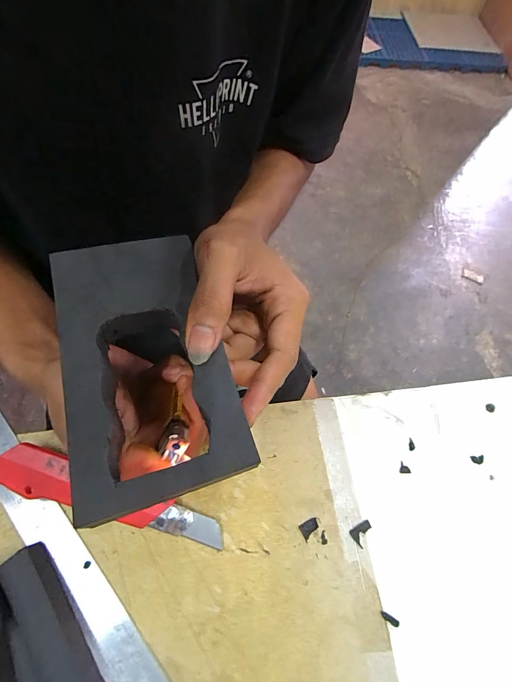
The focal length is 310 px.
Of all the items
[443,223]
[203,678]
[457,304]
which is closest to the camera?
[203,678]

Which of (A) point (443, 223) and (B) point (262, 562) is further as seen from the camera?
(A) point (443, 223)

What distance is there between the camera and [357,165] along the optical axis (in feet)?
5.020

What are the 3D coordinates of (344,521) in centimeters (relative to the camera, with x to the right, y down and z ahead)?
(6.9, 14.0, 24.2)

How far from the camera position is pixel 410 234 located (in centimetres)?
132.0

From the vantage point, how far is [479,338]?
3.541 feet

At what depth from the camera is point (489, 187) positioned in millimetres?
1523

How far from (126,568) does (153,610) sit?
3.3 cm

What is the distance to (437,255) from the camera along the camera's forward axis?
49.82 inches

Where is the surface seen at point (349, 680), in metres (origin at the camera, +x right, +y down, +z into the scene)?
(0.061, 0.223, 0.205)

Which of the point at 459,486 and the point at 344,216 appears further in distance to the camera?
the point at 344,216

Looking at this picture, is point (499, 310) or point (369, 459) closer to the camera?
point (369, 459)

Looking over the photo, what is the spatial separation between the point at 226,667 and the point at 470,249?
1.540 m

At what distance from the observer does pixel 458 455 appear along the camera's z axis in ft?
0.879

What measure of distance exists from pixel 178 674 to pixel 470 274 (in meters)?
1.426

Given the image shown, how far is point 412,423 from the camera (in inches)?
10.87

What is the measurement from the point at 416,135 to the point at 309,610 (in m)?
2.132

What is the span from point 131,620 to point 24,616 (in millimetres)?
65

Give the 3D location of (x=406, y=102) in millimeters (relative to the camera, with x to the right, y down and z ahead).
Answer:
(863, -1372, 1791)

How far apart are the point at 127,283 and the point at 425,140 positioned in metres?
2.087

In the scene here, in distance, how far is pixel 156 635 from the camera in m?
0.208

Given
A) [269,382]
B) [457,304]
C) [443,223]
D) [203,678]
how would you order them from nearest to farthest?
[269,382] → [203,678] → [457,304] → [443,223]

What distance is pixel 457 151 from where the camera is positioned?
65.39 inches
